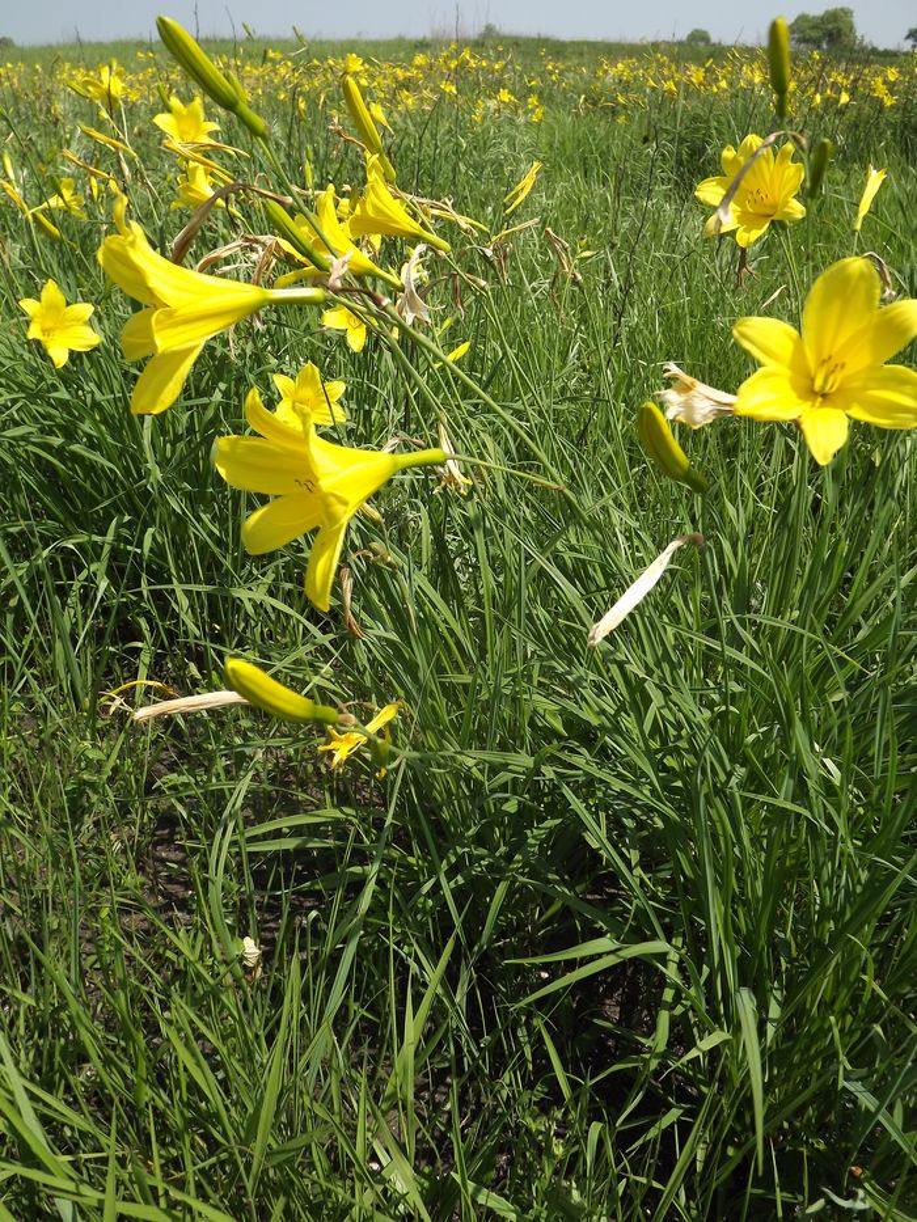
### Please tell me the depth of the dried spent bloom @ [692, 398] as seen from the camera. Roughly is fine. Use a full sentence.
The dried spent bloom @ [692, 398] appears at a camera distance of 0.57m.

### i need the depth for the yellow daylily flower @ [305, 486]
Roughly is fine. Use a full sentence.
The range from the camera to the yellow daylily flower @ [305, 486] is 0.59m.

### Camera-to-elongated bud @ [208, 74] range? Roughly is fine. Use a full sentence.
From where the picture was taken, the elongated bud @ [208, 74] is about 0.54m away.

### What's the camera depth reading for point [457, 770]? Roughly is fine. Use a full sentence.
The distance from the camera to point [457, 770] is 0.73m.

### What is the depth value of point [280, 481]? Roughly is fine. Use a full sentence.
Point [280, 481] is at a depth of 0.59m.

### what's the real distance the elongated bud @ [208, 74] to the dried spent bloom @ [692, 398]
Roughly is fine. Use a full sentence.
The 3D distance between the elongated bud @ [208, 74] and the dried spent bloom @ [692, 398] comes to 0.27m.

